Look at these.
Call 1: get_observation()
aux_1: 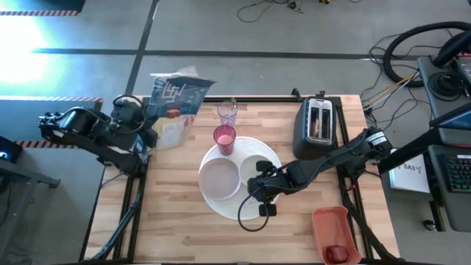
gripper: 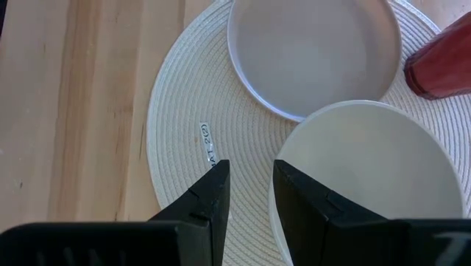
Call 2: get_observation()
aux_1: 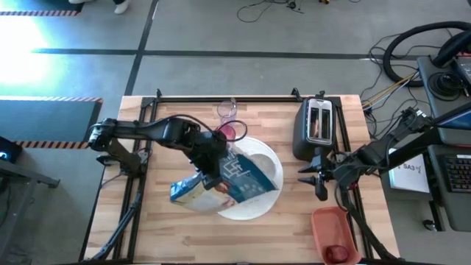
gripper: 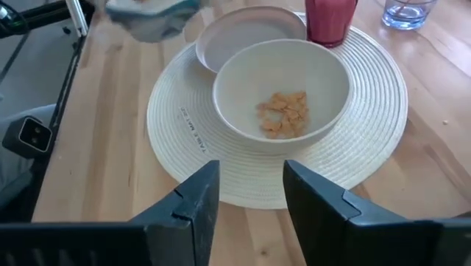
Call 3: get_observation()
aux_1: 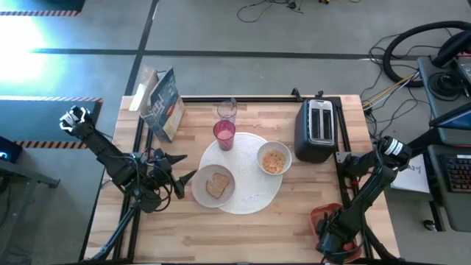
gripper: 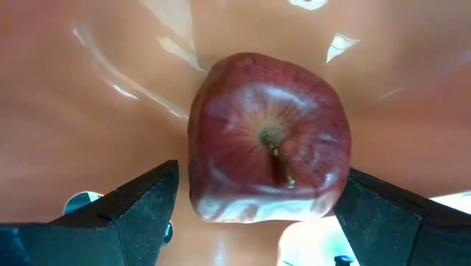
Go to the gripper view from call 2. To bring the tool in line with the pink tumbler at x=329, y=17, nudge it right.
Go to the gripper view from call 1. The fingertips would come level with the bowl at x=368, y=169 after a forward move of 12.2 cm.
